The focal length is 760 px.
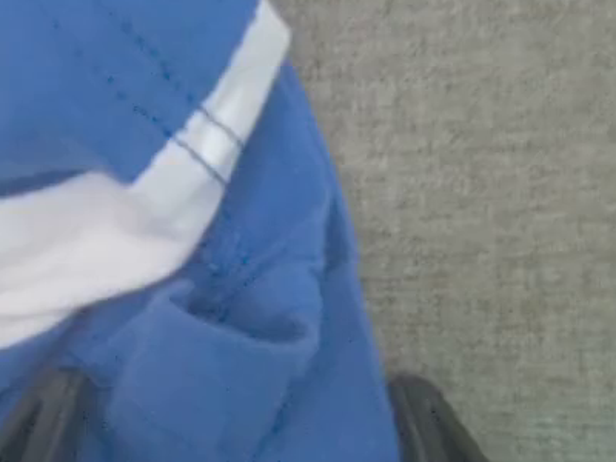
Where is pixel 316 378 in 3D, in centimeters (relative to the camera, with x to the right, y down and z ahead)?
(0.1, 1.8, 9.2)

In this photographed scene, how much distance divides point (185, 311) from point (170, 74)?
29 millimetres

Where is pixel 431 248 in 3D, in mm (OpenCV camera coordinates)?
(16, 3, 103)

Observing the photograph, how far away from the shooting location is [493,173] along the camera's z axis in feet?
0.34

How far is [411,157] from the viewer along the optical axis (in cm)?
10.5

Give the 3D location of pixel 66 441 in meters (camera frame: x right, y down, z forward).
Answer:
(-0.029, 0.025, 0.087)

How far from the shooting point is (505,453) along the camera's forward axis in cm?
9.7

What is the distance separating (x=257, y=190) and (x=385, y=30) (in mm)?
30

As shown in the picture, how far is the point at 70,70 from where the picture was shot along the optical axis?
86 millimetres

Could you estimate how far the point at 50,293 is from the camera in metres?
0.10

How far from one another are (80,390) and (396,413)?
1.57 inches

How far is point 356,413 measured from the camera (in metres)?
0.09

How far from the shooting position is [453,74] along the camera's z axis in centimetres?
10.6

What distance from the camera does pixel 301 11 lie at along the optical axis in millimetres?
112

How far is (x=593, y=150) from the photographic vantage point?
100mm

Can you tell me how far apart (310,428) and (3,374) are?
0.135 feet

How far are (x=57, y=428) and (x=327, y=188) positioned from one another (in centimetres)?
4.5

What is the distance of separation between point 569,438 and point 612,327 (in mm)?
14
